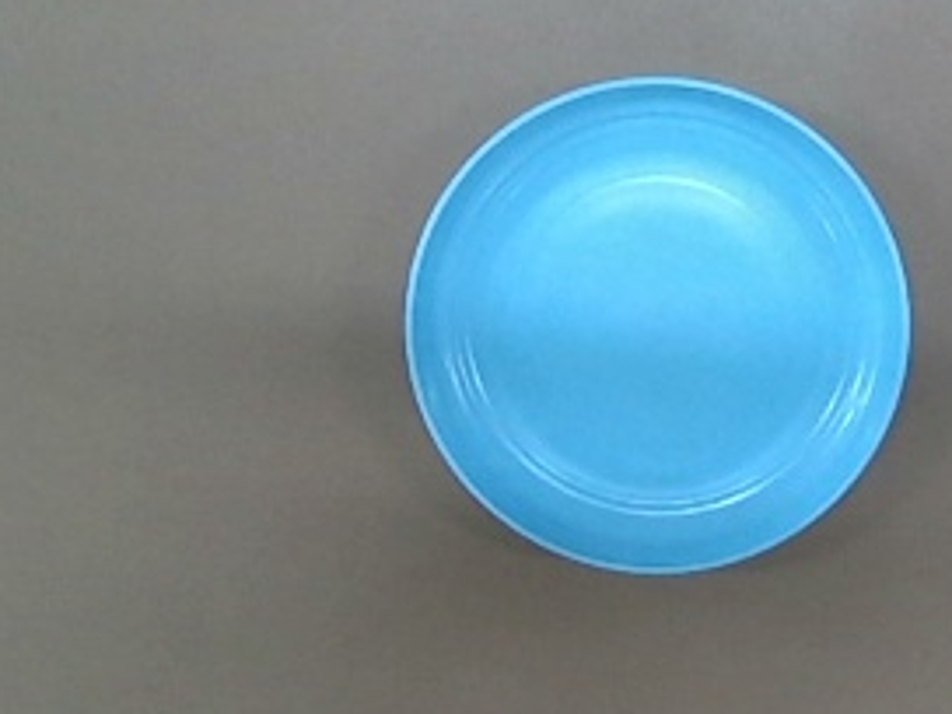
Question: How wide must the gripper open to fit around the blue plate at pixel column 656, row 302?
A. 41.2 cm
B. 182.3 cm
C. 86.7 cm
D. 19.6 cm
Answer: D. 19.6 cm

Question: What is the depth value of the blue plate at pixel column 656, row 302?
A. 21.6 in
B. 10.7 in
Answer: A. 21.6 in

